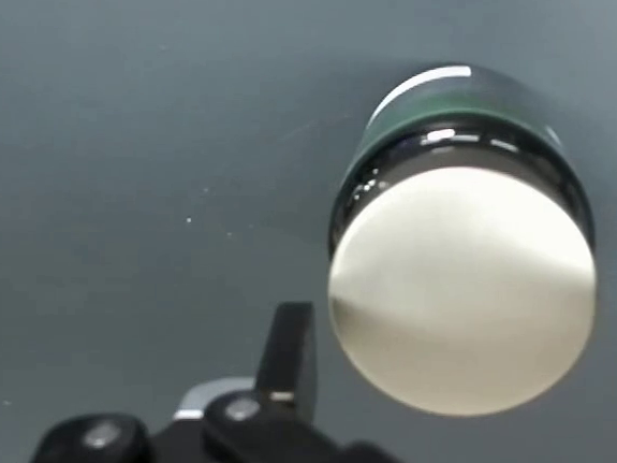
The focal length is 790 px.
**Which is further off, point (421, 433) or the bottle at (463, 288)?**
point (421, 433)

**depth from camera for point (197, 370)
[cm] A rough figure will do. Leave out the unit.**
32

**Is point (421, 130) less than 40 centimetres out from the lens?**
yes

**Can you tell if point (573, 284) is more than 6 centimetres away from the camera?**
yes

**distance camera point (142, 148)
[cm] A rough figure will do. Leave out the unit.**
29

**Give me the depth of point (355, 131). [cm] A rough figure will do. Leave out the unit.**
27

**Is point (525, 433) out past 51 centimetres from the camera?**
no

